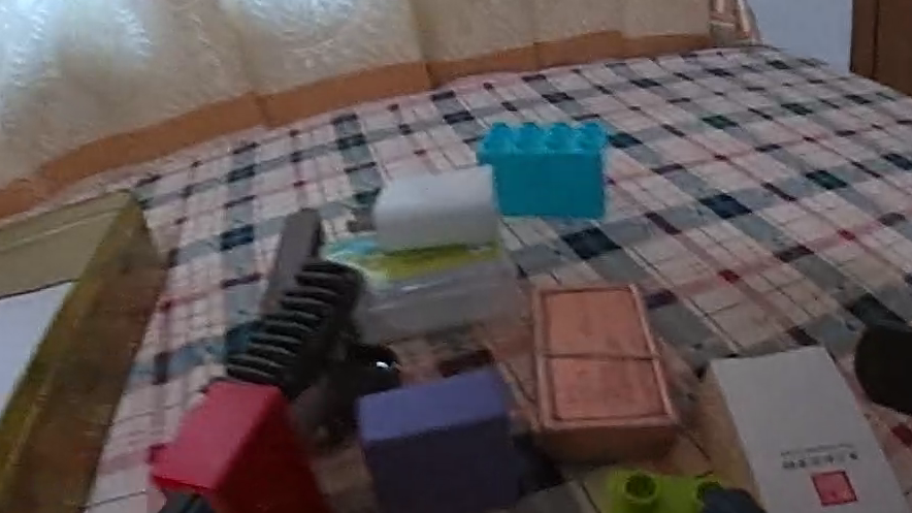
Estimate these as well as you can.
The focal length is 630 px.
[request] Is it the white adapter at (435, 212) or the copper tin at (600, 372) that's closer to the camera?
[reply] copper tin
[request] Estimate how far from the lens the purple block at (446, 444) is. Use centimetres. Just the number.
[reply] 16.2
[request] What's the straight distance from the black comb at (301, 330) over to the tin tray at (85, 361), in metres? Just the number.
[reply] 0.100
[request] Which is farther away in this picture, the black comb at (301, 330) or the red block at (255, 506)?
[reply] black comb
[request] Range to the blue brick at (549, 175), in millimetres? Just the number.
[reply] 303
